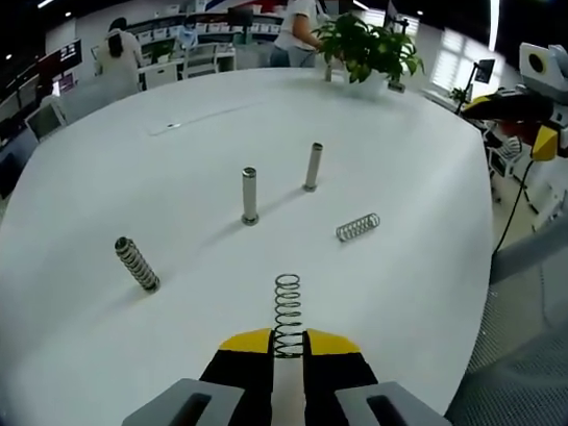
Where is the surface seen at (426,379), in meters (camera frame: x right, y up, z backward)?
(0.113, -0.130, -0.109)

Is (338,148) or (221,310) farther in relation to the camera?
(338,148)

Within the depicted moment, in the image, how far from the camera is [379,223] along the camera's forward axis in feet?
0.752

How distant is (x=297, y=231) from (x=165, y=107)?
0.530m

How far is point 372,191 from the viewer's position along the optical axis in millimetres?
272

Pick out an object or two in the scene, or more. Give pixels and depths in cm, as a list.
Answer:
- spring (289, 307): 15.5 cm

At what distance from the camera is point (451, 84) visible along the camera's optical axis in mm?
3336

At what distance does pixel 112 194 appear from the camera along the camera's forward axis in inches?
9.11

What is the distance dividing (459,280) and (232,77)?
0.987 m

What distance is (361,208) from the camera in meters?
0.244

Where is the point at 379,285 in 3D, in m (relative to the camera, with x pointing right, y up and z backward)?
(0.084, -0.063, -0.173)

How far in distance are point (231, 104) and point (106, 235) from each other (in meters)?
0.419

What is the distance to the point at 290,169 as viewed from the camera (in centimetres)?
28.7

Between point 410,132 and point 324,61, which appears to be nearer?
point 410,132

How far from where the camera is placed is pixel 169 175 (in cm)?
26.3

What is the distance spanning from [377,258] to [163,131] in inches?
16.58

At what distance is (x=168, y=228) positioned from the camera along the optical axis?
20.0 cm

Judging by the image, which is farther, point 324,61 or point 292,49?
point 292,49
